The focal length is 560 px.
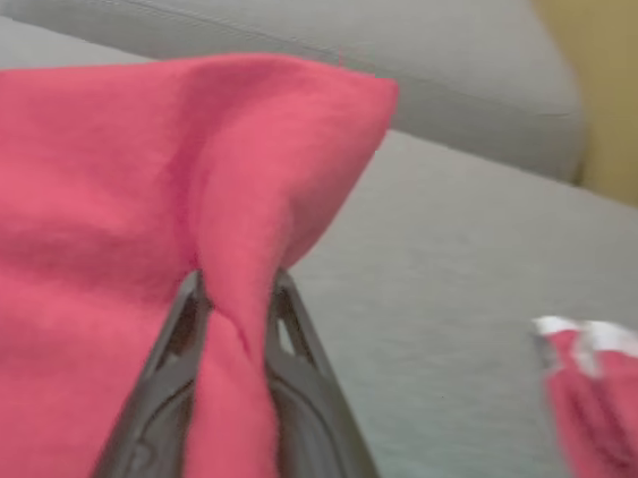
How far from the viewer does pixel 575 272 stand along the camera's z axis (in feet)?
0.939

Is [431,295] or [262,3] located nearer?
[431,295]

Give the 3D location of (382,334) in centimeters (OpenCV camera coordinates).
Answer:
(2.2, 3.5, 20.7)

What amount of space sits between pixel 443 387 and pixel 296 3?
385mm

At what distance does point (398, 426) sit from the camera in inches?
7.17

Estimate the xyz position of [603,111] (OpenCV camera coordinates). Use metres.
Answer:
(0.270, -0.123, 0.580)

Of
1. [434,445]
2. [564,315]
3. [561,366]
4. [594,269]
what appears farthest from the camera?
[594,269]

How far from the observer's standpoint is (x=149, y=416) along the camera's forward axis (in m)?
0.069

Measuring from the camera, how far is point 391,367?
0.198m

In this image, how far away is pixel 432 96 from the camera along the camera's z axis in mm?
494

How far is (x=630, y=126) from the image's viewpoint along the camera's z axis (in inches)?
21.23

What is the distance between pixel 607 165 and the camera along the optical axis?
551 millimetres

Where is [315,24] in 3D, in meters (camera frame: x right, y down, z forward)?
(-0.004, -0.182, 0.478)

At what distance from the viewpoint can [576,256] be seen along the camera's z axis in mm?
299

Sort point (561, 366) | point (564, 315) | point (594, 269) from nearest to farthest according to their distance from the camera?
1. point (561, 366)
2. point (564, 315)
3. point (594, 269)

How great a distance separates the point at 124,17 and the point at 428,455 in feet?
1.353

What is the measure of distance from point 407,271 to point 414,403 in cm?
6.4

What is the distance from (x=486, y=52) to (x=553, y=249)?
11.50 inches

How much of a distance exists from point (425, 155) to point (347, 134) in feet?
0.761

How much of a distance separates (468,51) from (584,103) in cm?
16.7

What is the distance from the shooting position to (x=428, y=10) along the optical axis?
0.537m

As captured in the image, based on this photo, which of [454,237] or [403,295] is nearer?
[403,295]

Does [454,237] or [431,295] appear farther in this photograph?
[454,237]
